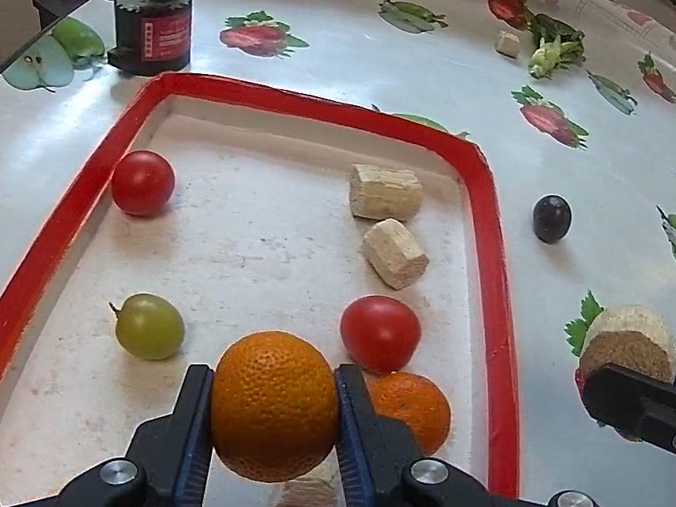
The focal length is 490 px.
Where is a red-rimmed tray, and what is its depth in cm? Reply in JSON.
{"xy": [495, 240], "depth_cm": 23.4}
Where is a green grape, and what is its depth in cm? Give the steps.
Location: (150, 327)
Opposite edges: (114, 331), (184, 323)
Span in pixels = √((184 - 114)² + (331 - 323)²) = 70 px
Physical span ≈ 2.8 cm
Distance = focal length × physical span / span in pixels = 490 × 2.8 / 70 = 19.6 cm
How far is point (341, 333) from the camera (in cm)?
21.7
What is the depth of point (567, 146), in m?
0.358
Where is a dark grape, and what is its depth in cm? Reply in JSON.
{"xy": [552, 216], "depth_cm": 26.5}
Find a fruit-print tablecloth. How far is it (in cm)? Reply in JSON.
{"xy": [374, 49], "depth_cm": 40.7}
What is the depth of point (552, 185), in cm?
31.7
